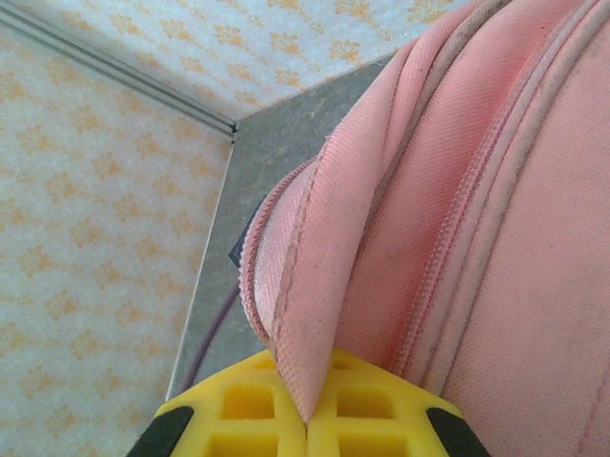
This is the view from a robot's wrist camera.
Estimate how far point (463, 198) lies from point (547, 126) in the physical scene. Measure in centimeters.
2.7cm
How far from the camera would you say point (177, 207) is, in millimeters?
850mm
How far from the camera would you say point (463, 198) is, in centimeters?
8.6cm
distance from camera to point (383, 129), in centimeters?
8.0cm
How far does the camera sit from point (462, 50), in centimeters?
9.2cm
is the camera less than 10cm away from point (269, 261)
Yep
